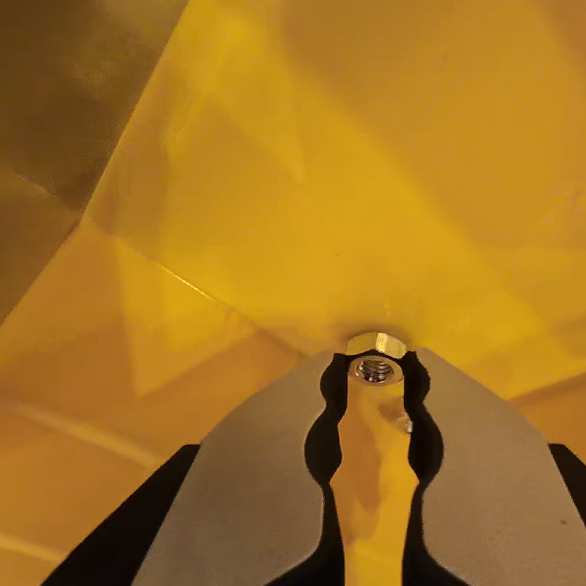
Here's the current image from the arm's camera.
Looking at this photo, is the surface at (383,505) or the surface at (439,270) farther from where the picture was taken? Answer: surface at (383,505)
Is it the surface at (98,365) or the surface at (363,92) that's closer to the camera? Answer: surface at (363,92)
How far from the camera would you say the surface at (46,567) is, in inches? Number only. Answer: 3.9
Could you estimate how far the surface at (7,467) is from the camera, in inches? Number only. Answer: 4.1
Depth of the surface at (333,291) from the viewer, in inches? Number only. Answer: 5.4
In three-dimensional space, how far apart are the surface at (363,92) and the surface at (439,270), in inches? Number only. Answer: 1.7
